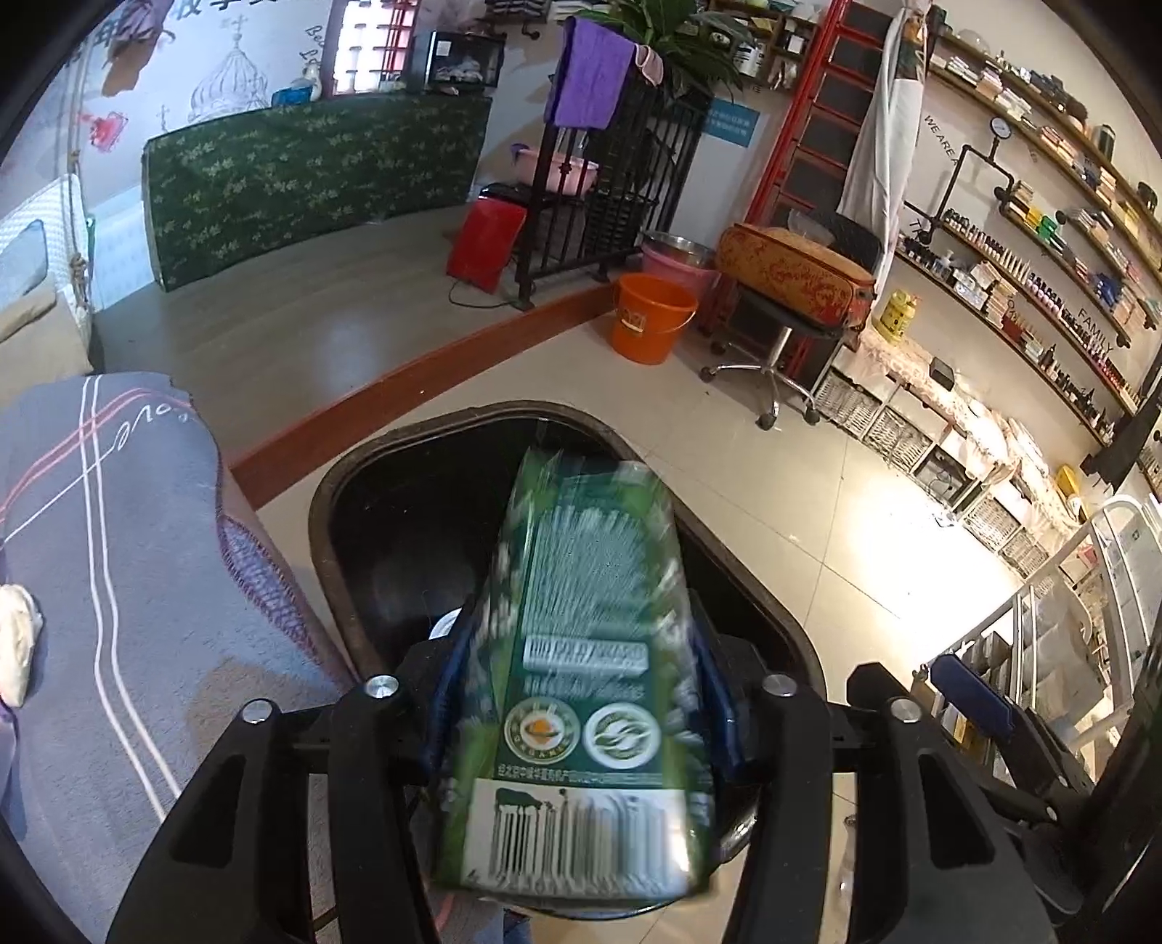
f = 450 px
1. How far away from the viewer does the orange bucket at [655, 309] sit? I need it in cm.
138.9 centimetres or so.
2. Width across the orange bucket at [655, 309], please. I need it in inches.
9.0 inches or so.
